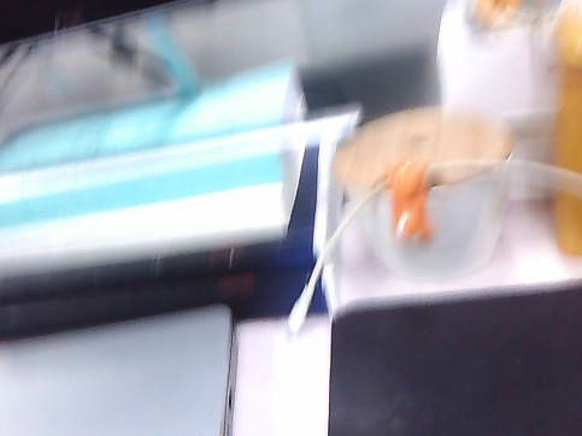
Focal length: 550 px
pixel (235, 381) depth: 31 cm
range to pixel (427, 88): 54 cm
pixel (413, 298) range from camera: 33 cm
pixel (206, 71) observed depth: 54 cm
